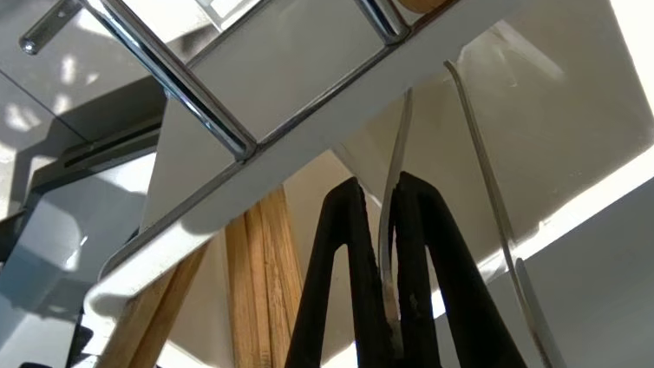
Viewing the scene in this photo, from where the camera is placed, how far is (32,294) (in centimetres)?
56.7

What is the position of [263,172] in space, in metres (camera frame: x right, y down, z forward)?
(-0.017, -0.003, 0.146)

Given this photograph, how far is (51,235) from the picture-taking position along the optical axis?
545mm

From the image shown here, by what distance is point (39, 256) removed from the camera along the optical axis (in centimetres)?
55.3

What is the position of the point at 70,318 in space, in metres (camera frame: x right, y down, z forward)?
(-0.271, 0.141, 0.583)

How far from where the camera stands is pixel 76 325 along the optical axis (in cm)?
59.7

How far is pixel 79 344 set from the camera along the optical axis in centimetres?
62.0

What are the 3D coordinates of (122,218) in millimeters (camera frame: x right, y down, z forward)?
(-195, 33, 533)

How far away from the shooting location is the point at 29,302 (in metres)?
0.569

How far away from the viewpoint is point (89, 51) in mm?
713

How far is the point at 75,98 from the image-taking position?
0.739 m

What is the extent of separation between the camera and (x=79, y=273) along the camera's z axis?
1.840 feet
